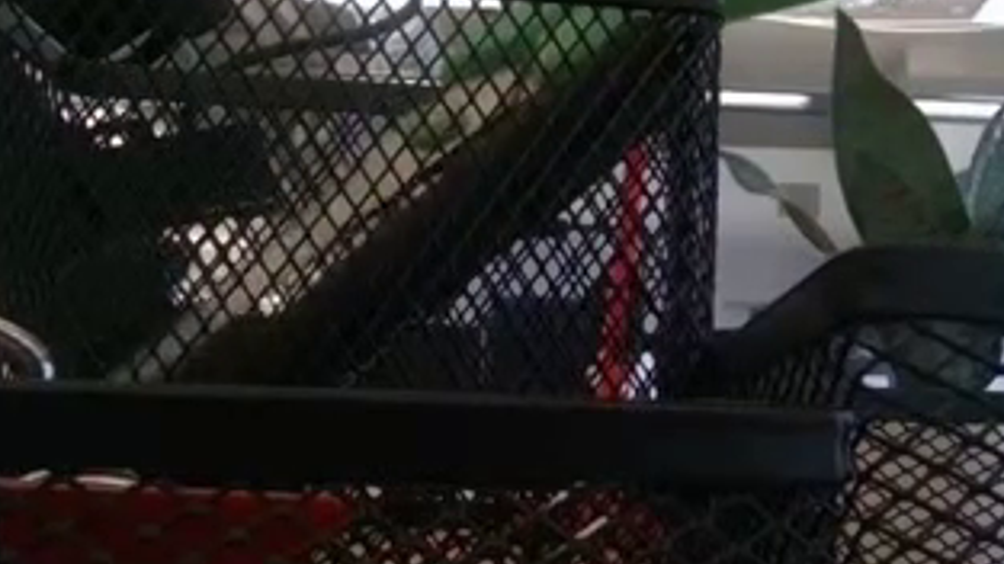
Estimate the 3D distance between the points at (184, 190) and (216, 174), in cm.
1.3
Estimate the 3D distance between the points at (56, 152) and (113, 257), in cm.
8.2
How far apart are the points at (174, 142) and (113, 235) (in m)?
0.079
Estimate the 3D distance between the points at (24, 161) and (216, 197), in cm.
6.1
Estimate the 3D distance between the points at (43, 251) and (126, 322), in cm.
7.4
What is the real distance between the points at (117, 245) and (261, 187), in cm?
8.8
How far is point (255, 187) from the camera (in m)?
0.386
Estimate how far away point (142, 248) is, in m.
0.308
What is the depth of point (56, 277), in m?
0.300
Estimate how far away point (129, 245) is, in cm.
30.6
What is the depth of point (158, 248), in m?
0.310
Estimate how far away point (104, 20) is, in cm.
34.8
